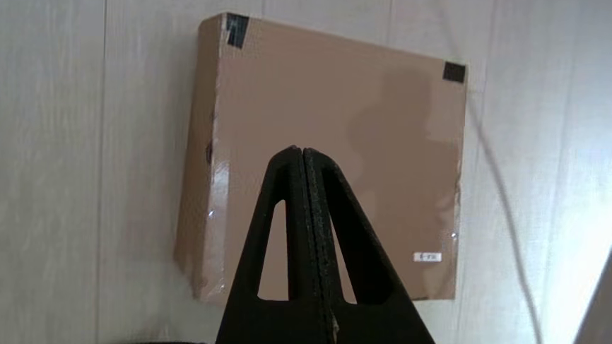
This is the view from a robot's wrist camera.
Less than 90 centimeters between the lens and the spot at pixel (55, 87)?
Answer:
yep
closest to cam between the spot at pixel (554, 61) and the spot at pixel (275, 139)? Use a full sentence.
Answer:
The spot at pixel (554, 61) and the spot at pixel (275, 139) differ in depth, and the closer of them is the spot at pixel (275, 139).
please estimate depth for the spot at pixel (494, 322)
Answer in centimetres. Use a full sentence.
Answer:
The z-distance from the camera to the spot at pixel (494, 322) is 83.6 centimeters.
